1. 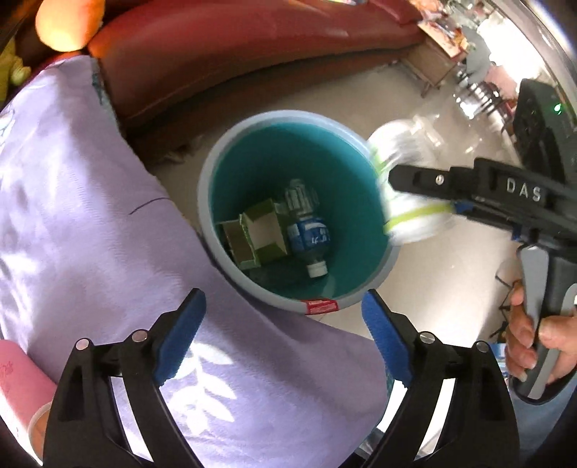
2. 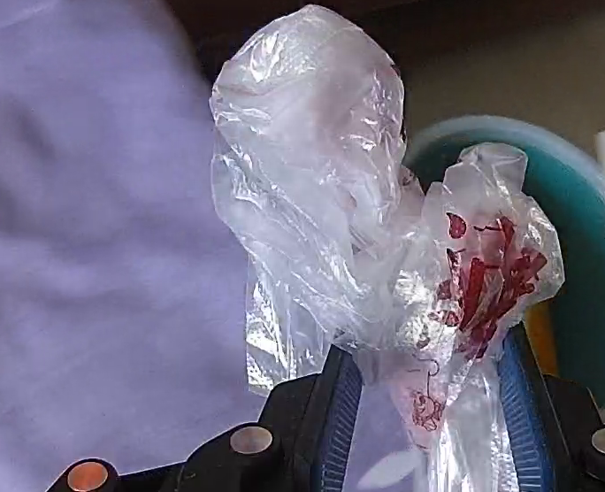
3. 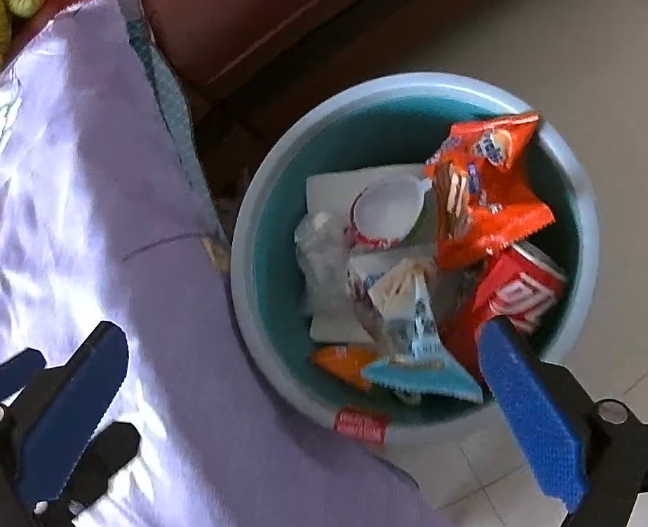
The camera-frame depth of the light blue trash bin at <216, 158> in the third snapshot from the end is 0.206 metres.
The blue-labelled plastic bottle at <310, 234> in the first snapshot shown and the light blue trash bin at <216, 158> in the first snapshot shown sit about 0.181 metres from each other.
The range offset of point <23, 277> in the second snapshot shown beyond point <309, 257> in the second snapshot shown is 0.084 metres.
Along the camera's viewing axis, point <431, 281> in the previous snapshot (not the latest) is 0.101 metres out.
